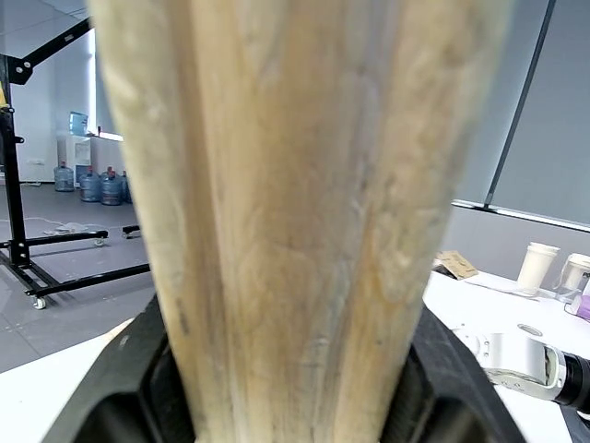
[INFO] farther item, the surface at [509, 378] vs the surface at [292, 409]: the surface at [509, 378]
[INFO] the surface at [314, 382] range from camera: 60 mm
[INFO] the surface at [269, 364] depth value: 59 mm
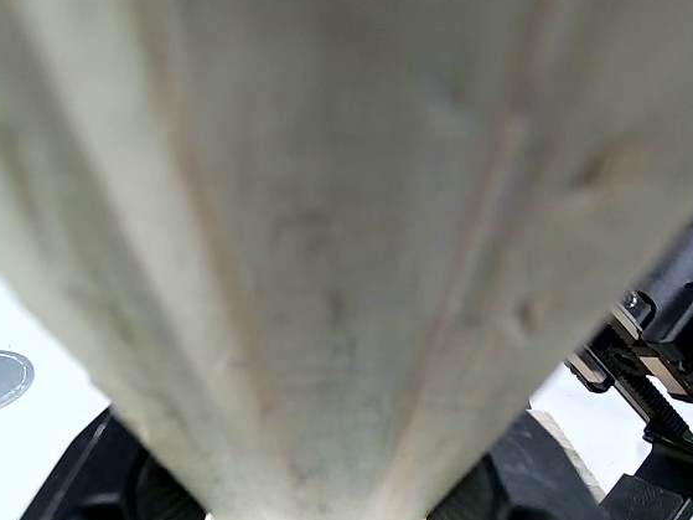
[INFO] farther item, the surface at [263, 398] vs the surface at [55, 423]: the surface at [55, 423]
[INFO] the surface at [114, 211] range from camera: 39 mm
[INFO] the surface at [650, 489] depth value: 143 mm
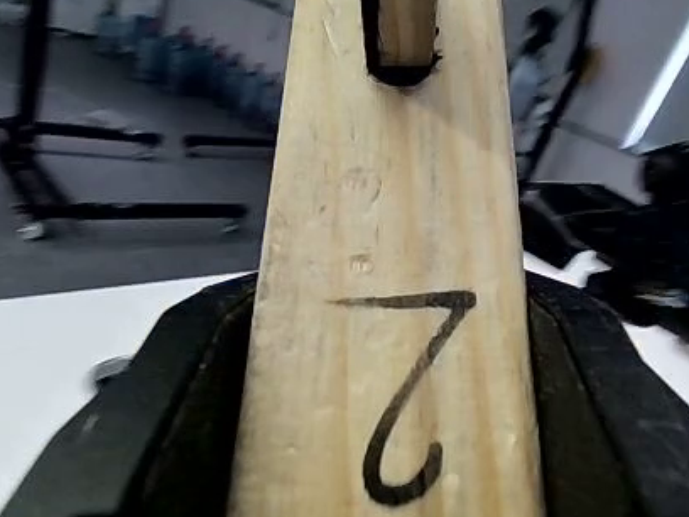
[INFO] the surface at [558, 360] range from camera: 66 mm
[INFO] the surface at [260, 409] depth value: 72 mm
